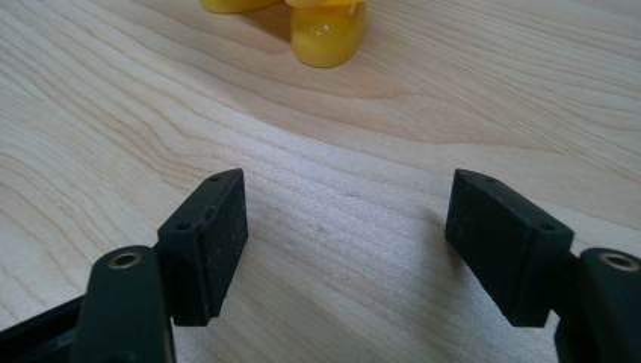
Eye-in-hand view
(1) Can you see whether pixel [266, 159] or pixel [402, 61] is farther from the camera? Format: JSON
Solution: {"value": "pixel [402, 61]"}
(2) hey which is further back, pixel [55, 279] or pixel [502, 233]
Format: JSON
Solution: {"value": "pixel [55, 279]"}
(3) What depth does the camera see pixel [26, 59] at? Answer in meters. Format: JSON
Solution: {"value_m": 0.145}
(4) In three-dimensional space, how far apart are pixel [402, 61] and pixel [266, 159]? Answer in meters. Format: JSON
Solution: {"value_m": 0.075}
(5) Does pixel [170, 245] appear deeper in the image than pixel [18, 279]? Format: JSON
Solution: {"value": false}
(6) If I drew a straight line from pixel [502, 233] to pixel [18, 279], how long would it be? Answer in meters. Format: JSON
Solution: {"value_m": 0.135}
